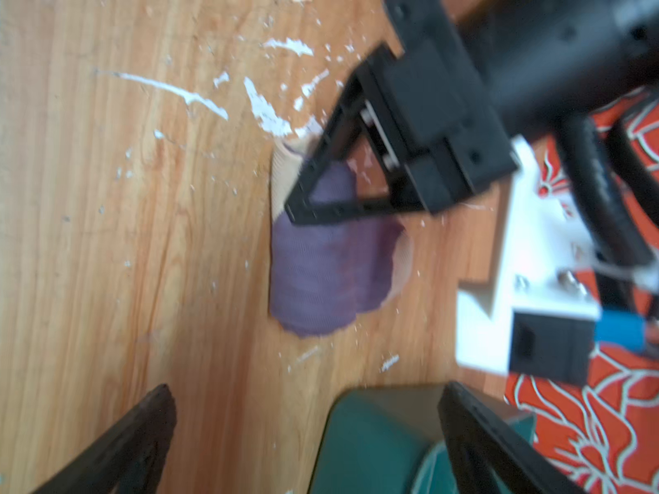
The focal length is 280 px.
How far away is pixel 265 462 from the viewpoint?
19.8cm

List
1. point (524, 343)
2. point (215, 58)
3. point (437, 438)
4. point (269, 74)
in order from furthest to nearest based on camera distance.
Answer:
point (437, 438), point (269, 74), point (215, 58), point (524, 343)

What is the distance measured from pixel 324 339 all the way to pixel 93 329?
14.9 cm

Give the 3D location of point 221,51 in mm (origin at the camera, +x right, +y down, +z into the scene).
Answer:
(-58, -99, 142)

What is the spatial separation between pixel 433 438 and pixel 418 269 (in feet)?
0.500

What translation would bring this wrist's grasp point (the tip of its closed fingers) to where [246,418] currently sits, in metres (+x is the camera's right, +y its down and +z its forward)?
(-0.047, 0.058, 0.087)

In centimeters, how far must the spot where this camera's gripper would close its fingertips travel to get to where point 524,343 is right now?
8.8

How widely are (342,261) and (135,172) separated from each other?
11.6 cm

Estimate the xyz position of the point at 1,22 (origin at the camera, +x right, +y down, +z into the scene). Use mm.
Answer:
(-120, -77, 89)

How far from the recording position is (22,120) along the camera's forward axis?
0.315ft

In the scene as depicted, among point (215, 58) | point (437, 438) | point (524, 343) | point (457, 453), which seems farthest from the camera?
point (437, 438)

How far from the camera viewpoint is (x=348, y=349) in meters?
0.244

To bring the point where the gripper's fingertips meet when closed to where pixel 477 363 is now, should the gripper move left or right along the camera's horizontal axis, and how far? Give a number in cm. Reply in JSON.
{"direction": "right", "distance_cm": 7.1}

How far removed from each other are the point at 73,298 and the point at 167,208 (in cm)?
5.4

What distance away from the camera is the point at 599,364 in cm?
51.8

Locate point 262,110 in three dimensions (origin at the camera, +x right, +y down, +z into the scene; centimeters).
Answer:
(-4.1, -7.7, 16.2)

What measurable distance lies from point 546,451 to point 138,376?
71.1 centimetres

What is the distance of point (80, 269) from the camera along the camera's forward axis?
0.374ft

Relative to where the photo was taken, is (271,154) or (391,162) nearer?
(391,162)

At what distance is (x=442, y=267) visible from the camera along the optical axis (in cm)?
34.3

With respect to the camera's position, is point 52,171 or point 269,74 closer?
point 52,171

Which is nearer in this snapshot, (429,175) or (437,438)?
(429,175)

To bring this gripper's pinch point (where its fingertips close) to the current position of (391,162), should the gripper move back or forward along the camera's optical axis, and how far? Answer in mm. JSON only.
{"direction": "forward", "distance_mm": 20}

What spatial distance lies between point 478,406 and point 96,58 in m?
0.186

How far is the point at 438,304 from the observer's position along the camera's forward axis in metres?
0.347

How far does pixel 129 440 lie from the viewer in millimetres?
69

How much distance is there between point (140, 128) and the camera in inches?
4.81
